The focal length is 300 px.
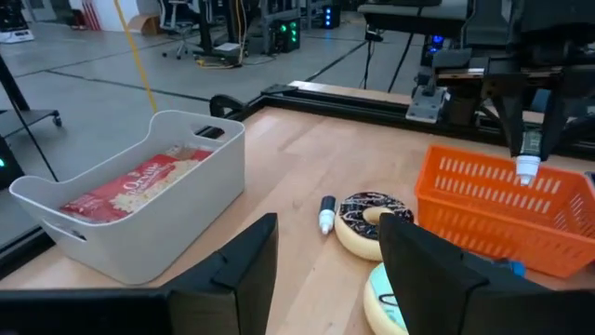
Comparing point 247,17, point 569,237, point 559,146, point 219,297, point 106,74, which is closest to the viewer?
point 219,297

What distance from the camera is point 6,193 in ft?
5.756

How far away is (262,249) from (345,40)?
554.2 cm

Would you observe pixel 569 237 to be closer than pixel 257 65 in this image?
Yes

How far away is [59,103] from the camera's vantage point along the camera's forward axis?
2.964 meters

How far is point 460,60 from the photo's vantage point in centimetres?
27.8

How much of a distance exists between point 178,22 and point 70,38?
2.345 meters

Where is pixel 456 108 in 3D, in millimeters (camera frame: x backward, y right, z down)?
(-491, 256, -102)

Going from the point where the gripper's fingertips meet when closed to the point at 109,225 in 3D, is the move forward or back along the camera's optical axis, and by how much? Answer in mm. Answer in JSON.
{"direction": "forward", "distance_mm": 114}

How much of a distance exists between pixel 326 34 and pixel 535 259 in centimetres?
569.6

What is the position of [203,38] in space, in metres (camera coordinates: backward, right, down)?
(-4.211, -1.361, -1.852)

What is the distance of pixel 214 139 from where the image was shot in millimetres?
388

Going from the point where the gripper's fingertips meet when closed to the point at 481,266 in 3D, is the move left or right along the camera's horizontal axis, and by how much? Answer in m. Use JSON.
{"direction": "right", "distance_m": 0.030}

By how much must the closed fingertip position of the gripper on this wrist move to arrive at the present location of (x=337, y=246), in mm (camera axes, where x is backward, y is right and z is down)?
(-196, 27, 58)

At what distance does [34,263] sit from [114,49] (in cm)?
548.7

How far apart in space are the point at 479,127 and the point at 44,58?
221.79 inches

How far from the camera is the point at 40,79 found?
3.608m

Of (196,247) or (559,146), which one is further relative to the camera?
(559,146)

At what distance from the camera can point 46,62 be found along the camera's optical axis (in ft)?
13.303

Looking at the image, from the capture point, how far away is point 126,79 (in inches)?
141.27

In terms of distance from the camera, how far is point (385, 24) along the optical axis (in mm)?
865

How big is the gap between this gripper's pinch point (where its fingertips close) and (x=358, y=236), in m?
0.183

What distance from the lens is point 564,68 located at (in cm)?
24.0

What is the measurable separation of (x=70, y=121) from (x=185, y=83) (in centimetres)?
121.7

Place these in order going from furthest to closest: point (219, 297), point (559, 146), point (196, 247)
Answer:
point (559, 146)
point (196, 247)
point (219, 297)

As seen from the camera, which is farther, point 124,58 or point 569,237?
point 124,58

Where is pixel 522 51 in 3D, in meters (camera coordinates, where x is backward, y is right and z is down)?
(-0.258, 0.192, -0.103)
